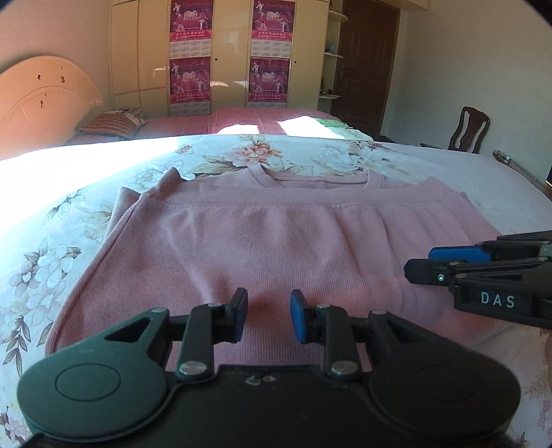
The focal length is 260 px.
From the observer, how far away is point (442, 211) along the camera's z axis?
0.313 meters

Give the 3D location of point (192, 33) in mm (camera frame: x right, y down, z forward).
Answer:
(-692, -1798, 1700)

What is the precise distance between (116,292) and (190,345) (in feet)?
0.459

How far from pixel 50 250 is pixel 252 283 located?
0.780 ft

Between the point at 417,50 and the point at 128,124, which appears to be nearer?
the point at 128,124

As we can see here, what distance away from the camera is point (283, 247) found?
214 millimetres

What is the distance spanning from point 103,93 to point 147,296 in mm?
2376

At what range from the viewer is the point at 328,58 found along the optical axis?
7.702ft

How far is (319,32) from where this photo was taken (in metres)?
1.892

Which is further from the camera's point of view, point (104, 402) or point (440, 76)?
point (440, 76)

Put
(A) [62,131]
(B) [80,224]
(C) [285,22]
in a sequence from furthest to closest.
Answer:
(C) [285,22] > (A) [62,131] > (B) [80,224]

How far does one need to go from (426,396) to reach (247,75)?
256.4 centimetres

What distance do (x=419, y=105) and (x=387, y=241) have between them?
3175mm

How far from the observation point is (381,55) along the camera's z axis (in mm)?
2455

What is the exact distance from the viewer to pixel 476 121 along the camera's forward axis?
5.430ft

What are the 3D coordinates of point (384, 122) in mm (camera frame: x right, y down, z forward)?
(1614, -1581, 3124)

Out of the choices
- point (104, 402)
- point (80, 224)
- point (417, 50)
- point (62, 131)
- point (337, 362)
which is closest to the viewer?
point (104, 402)

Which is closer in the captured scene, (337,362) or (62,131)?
(337,362)

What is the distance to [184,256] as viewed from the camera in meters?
0.217

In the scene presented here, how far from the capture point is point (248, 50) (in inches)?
75.61

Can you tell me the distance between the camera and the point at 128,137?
1366 mm

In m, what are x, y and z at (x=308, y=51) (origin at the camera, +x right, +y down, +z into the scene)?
(0.373, -1.784, 2.018)

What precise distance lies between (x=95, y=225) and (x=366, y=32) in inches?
135.91
